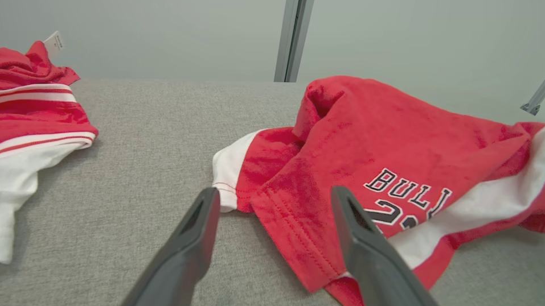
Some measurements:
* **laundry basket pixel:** not in this picture
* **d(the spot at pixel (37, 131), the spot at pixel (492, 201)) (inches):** 12.3
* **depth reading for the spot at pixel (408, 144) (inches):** 7.8
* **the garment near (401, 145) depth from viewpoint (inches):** 7.7
